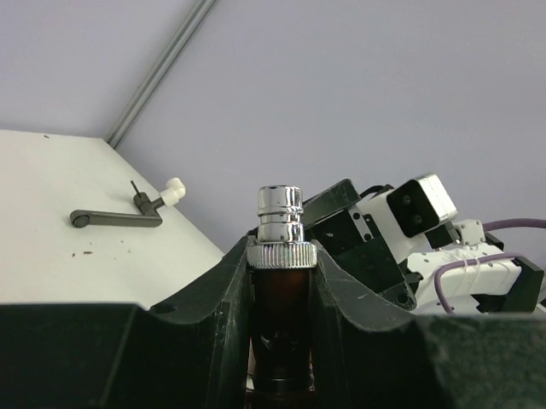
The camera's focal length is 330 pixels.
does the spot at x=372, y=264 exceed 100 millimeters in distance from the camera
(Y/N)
Y
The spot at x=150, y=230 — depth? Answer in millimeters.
The camera is 692 millimeters from the spot at x=150, y=230.
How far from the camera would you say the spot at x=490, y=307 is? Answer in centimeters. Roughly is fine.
It's about 49 centimeters away.
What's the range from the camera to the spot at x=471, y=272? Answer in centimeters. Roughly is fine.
Estimated at 43 centimeters.
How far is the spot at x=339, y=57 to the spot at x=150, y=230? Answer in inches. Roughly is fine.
Roughly 23 inches.
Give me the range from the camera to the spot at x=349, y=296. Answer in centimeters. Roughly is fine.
Its depth is about 8 centimeters.
